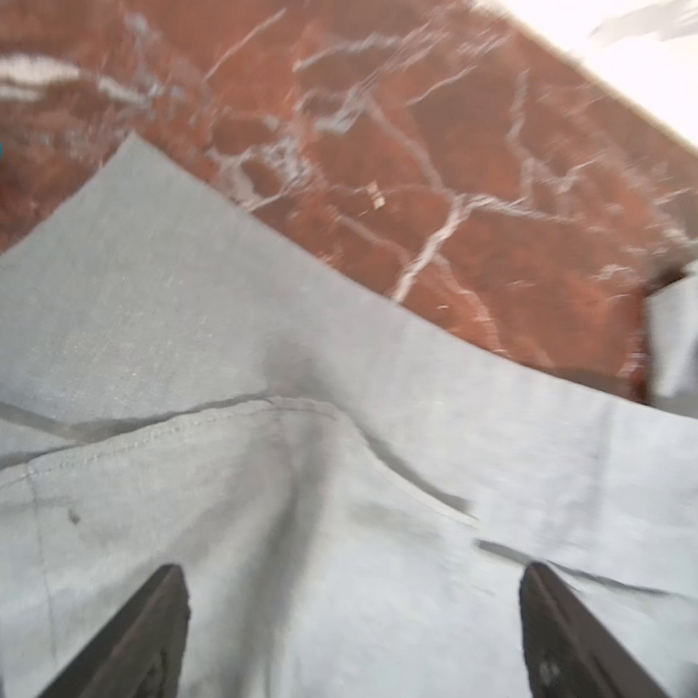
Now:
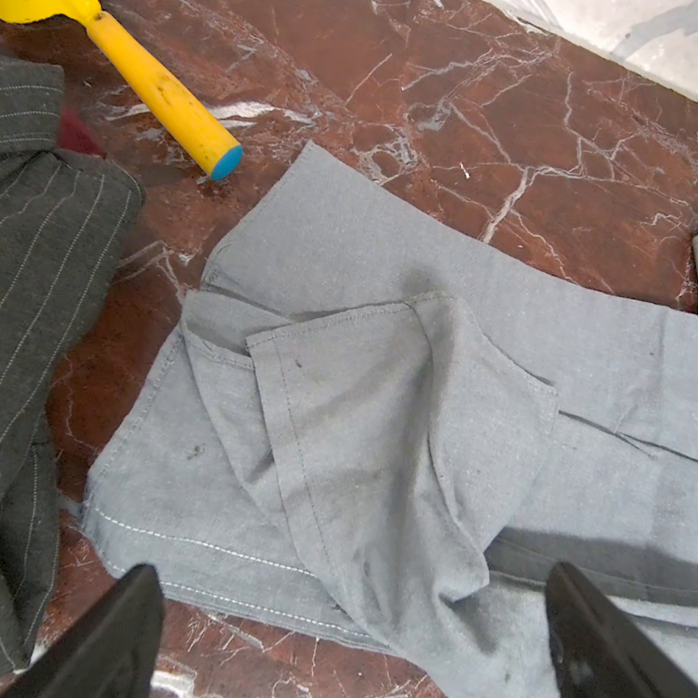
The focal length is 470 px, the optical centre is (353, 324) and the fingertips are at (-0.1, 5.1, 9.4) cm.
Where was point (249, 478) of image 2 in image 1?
out of view
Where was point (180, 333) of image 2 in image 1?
out of view
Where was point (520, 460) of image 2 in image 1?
[417, 642]
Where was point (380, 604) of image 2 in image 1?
out of view
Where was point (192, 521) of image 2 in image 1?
out of view
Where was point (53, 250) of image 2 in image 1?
out of view
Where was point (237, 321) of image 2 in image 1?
out of view
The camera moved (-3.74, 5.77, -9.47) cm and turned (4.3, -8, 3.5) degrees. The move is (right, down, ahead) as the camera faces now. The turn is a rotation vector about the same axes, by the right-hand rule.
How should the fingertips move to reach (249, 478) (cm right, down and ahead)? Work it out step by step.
Match in image 1: out of view, so can't triangulate
Depth by eye ≈ 23.7 cm
Right of the camera ≈ -5.3 cm
Down from the camera ≈ 7.2 cm
Offset = (right, down, depth) - fingertips = (-5.3, 7.2, 23.7) - (-0.1, 5.1, 9.4) = (-5.2, 2.1, 14.3) cm
Would the fingertips close on that exact spot? no
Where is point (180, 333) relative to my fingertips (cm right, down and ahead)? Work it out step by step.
Match in image 1: out of view, so can't triangulate
Depth by eye ≈ 23.8 cm
Right of the camera = (x - centre x) × depth / focal length = (180 - 353) × 23.8 / 470 = -8.8 cm
Down from the camera = (y - centre y) × depth / focal length = (333 - 324) × 23.8 / 470 = 0.5 cm
Offset = (right, down, depth) - fingertips = (-8.8, 0.5, 23.8) - (-0.1, 5.1, 9.4) = (-8.7, -4.6, 14.4) cm
Would the fingertips close on that exact spot? no
